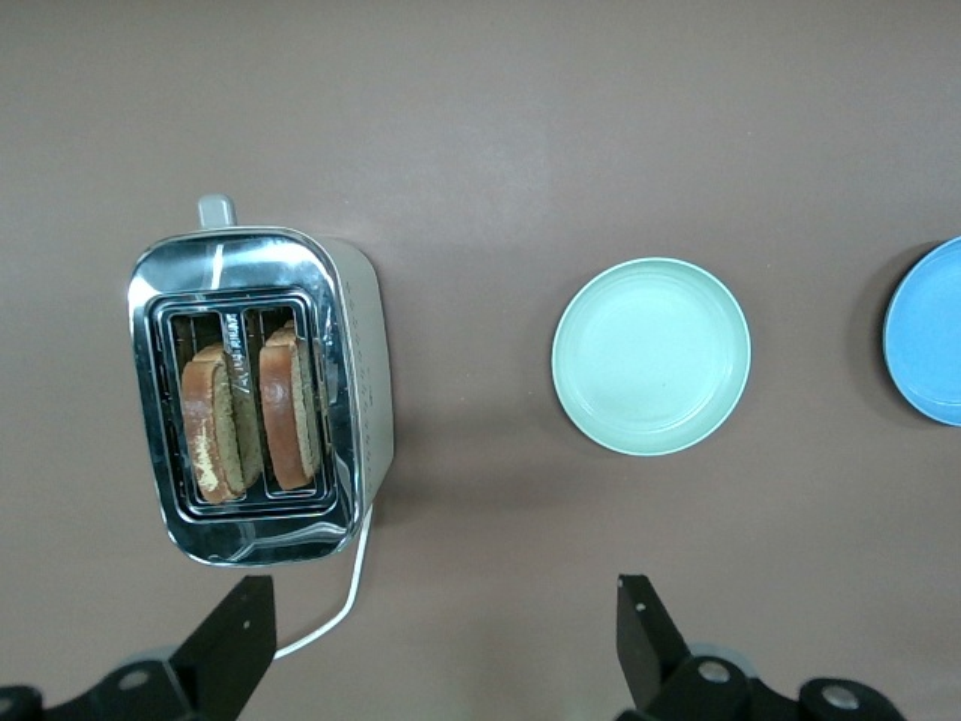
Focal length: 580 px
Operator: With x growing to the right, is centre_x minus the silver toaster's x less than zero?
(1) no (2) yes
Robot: (1)
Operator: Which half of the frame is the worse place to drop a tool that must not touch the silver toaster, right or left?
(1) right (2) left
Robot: (2)
